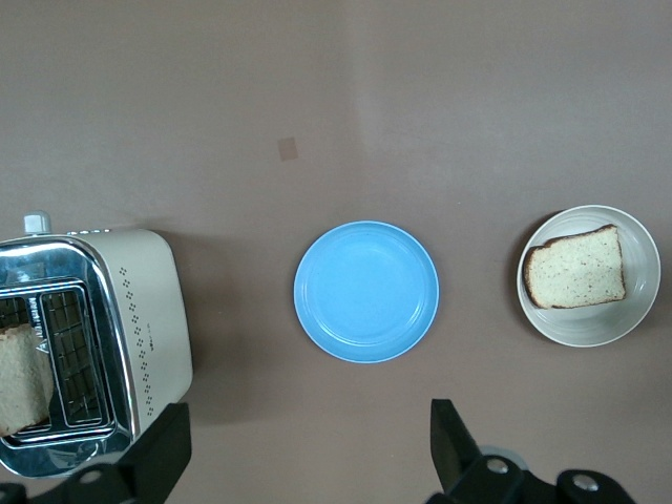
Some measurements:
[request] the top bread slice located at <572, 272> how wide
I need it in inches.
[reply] About 5.4 in
